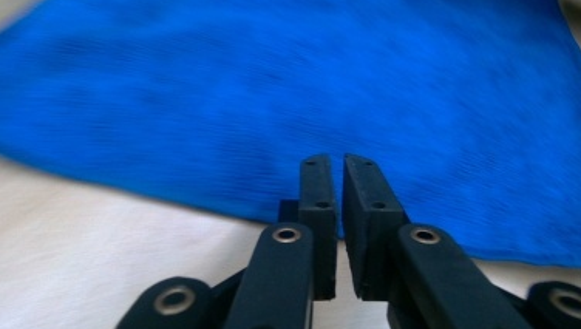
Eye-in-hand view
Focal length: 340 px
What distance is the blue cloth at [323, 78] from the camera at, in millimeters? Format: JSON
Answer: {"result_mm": 169}
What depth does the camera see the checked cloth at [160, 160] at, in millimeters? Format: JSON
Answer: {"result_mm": null}
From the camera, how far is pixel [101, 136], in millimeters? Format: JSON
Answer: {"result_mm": 139}
